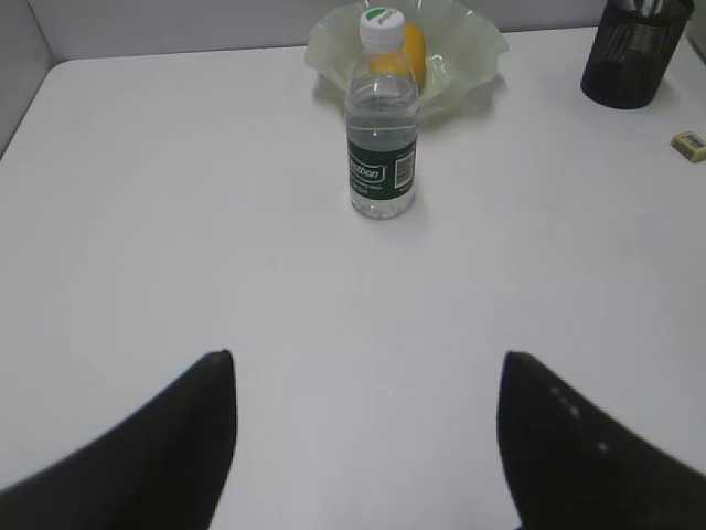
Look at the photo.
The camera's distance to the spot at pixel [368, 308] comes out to 41.6 centimetres.
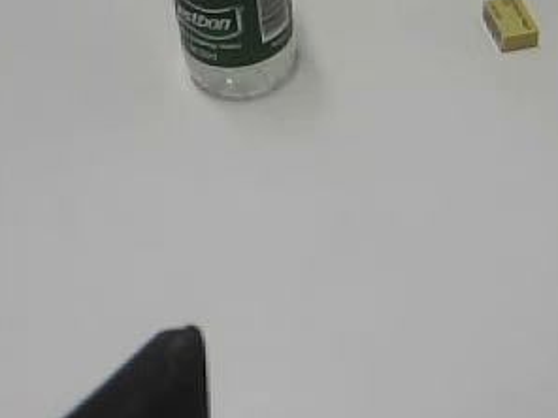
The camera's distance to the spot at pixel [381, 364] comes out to 38.0 centimetres.
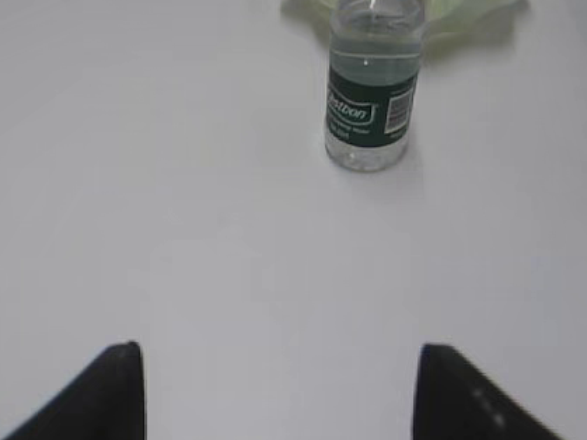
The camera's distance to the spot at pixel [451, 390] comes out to 10.0 centimetres.
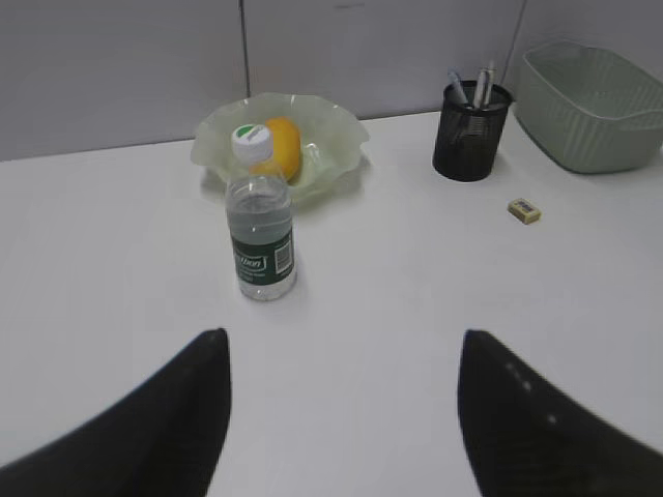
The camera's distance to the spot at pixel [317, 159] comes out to 68.4 centimetres.
